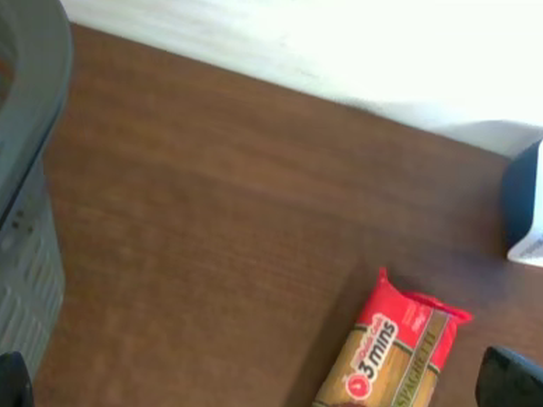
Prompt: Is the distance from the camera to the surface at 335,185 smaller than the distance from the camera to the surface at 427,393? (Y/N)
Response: N

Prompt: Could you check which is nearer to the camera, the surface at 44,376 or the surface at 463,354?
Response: The surface at 44,376

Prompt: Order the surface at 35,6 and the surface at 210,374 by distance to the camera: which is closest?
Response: The surface at 35,6

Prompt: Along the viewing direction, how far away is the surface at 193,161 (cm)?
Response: 48.6 cm

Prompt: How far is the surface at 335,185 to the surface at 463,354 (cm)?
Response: 21.6 cm

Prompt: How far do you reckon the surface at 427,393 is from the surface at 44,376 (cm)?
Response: 31.9 cm

